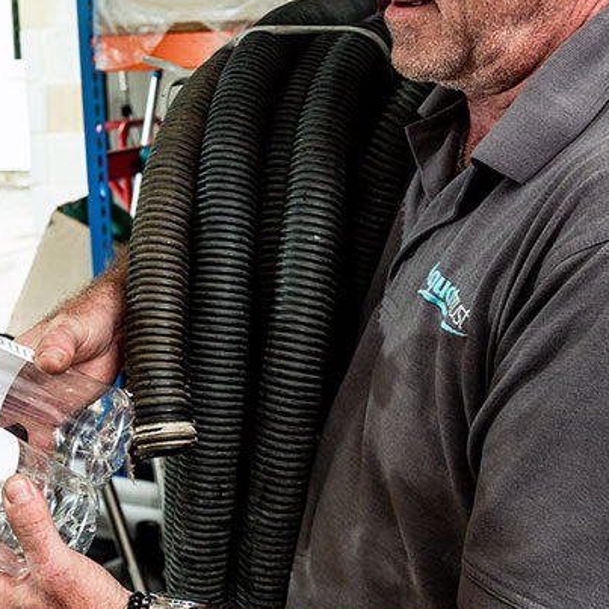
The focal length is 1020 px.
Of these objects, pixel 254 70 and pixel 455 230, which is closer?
pixel 455 230

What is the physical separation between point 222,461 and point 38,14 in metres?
6.31

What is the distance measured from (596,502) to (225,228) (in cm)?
72

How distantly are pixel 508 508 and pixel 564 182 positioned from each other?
29 centimetres

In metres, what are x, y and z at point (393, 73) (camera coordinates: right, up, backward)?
(0.13, 0.35, -1.53)

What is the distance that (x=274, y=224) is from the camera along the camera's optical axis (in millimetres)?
1466

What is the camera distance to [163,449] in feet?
4.33

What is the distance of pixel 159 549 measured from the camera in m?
2.62

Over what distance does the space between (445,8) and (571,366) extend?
16.8 inches

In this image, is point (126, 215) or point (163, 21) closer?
point (163, 21)

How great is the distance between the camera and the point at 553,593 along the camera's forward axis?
0.87 meters

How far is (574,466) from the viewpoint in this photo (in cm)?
86

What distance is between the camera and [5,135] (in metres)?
13.0

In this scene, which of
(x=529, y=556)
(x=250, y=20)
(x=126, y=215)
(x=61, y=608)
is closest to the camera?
(x=529, y=556)

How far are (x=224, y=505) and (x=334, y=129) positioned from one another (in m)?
0.56

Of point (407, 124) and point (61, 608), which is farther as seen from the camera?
point (407, 124)

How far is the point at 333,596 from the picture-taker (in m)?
1.26

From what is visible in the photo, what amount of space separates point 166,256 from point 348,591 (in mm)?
498

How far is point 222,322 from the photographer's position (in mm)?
1412

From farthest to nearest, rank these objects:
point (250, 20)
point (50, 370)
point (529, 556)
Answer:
point (250, 20) → point (50, 370) → point (529, 556)

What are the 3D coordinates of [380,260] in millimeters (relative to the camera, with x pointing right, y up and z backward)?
(102, 61, -1402)

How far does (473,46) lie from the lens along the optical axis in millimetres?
1076

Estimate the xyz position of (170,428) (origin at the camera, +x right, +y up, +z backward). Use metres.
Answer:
(-0.17, -0.16, -1.32)
